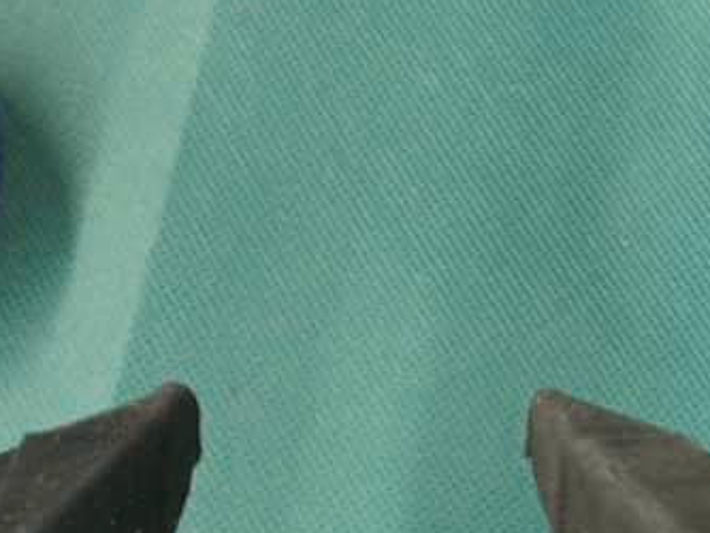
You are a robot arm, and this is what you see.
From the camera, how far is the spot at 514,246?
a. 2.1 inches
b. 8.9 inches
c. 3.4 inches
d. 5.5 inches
b
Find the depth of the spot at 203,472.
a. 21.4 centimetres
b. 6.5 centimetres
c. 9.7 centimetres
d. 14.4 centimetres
a
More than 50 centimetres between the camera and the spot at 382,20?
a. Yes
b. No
b
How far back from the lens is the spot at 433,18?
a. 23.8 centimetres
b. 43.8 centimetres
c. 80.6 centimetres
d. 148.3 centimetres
a
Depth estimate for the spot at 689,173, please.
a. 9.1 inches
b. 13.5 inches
a
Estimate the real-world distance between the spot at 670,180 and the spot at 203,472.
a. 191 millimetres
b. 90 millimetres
b
